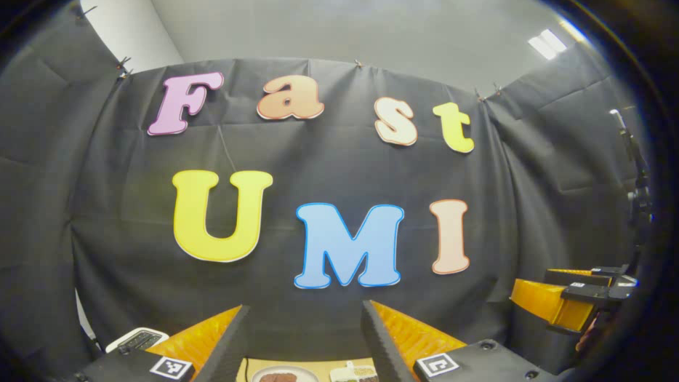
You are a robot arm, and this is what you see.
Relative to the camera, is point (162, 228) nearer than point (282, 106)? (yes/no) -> Yes.
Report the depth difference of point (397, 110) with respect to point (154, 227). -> Around 388 mm.
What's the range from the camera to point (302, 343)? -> Around 612 mm.
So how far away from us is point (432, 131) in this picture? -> Around 962 mm.
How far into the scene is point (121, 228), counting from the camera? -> Around 527 mm.
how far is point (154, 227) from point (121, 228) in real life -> Around 153 mm.
